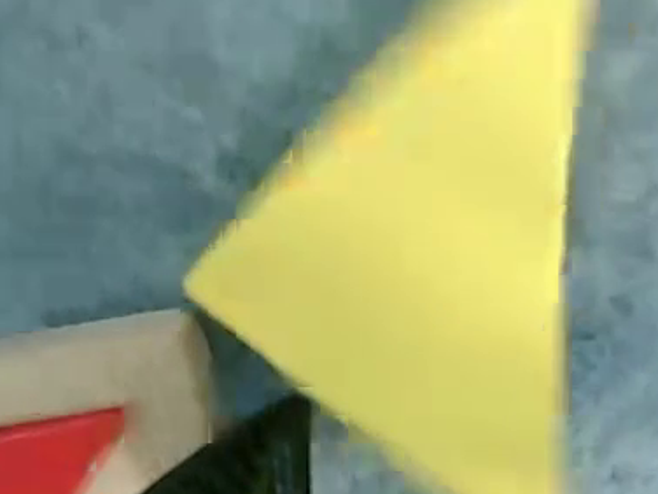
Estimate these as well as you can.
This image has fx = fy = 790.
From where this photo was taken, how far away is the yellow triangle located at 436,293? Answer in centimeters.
About 10.4 centimeters.
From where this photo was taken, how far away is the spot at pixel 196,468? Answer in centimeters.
About 10.2 centimeters.
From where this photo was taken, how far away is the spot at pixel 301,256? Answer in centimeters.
About 10.5 centimeters.
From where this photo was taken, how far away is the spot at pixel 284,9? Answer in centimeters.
About 10.2 centimeters.
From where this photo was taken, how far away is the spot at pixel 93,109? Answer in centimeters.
About 10.8 centimeters.
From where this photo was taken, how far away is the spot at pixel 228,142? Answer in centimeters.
About 10.8 centimeters.
